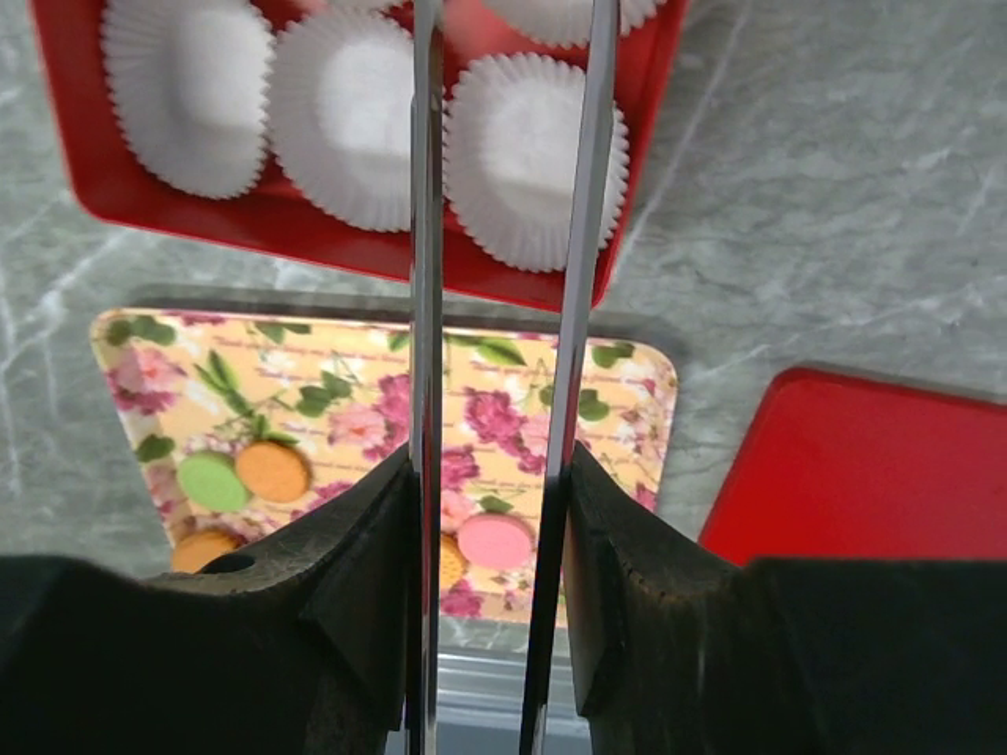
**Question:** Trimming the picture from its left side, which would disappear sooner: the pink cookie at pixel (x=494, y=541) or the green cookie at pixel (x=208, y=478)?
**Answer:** the green cookie

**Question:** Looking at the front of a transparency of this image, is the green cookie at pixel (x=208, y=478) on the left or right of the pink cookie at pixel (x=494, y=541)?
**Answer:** left

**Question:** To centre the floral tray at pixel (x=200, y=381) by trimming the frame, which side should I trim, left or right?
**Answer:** right

